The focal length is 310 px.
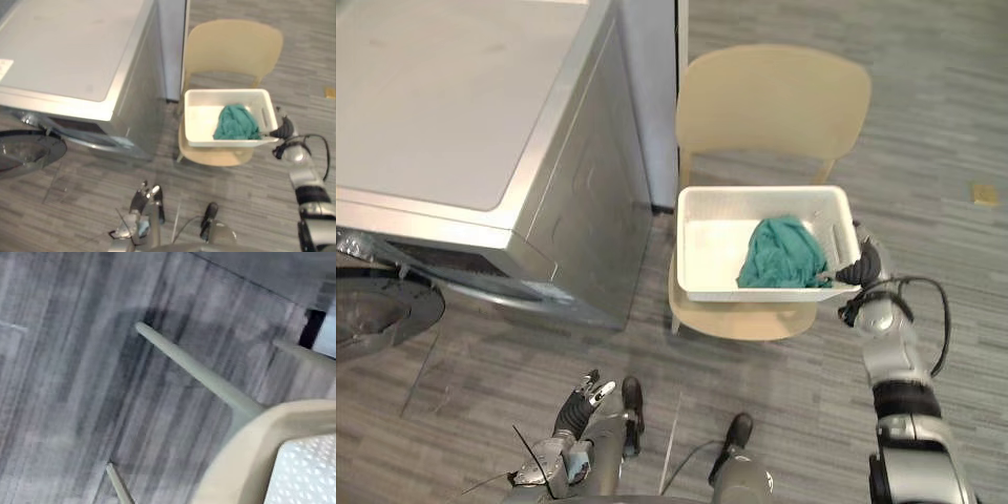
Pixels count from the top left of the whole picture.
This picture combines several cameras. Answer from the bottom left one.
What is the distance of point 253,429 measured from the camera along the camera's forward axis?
1.160 ft

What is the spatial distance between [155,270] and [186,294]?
9.4 cm

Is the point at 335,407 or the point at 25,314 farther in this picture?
the point at 25,314

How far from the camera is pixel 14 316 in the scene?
24.85 inches

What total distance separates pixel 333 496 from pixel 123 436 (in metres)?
0.580

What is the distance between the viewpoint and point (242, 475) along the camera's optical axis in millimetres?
378

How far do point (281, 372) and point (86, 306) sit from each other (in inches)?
23.69

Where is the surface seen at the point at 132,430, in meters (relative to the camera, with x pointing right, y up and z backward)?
(-0.091, -0.132, -0.818)

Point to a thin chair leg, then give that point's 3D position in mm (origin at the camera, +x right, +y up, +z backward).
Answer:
(199, 375), at (49, 4, -469)

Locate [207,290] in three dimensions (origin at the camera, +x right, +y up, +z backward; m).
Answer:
(0.099, 0.218, -0.742)

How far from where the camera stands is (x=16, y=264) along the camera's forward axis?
1.962 ft

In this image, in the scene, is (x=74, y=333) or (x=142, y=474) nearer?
(x=74, y=333)

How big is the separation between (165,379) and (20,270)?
0.399 meters

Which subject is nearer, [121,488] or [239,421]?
[239,421]

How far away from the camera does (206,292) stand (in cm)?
74.3

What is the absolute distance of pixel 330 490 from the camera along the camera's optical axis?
312mm

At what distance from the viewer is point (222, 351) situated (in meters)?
0.823

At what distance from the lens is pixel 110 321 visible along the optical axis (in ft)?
2.279
